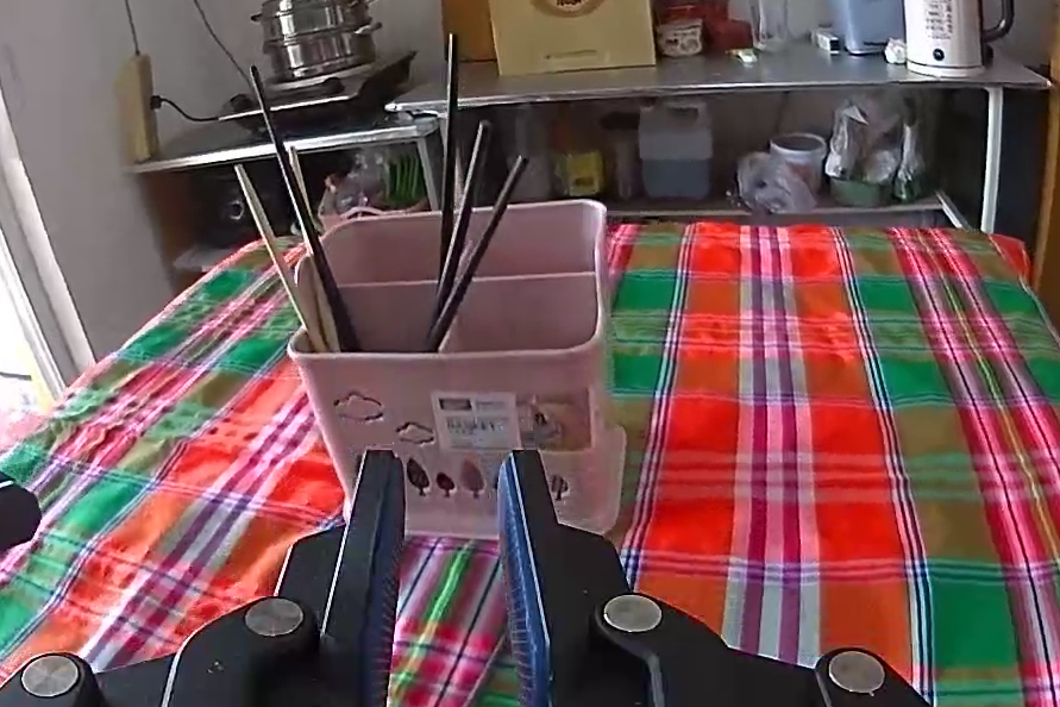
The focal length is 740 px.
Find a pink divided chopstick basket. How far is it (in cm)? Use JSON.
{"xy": [519, 375], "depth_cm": 30.7}
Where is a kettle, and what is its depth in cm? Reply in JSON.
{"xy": [948, 37], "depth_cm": 92.3}
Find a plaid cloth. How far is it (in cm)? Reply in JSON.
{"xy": [869, 445], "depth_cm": 34.4}
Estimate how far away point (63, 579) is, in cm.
36.1
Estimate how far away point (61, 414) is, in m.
0.53
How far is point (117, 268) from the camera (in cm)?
151.9
